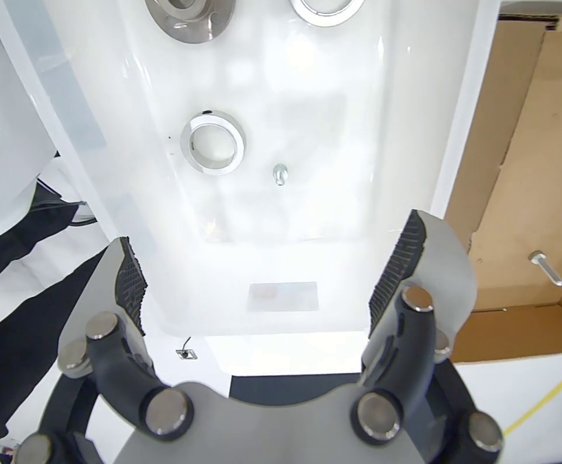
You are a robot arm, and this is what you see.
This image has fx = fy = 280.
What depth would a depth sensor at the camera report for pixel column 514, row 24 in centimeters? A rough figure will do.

14 centimeters

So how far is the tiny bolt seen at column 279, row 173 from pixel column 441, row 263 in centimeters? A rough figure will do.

16 centimeters

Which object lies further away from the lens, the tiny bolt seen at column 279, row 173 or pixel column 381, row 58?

The tiny bolt seen at column 279, row 173

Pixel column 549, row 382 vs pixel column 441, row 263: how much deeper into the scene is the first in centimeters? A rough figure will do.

199 centimeters

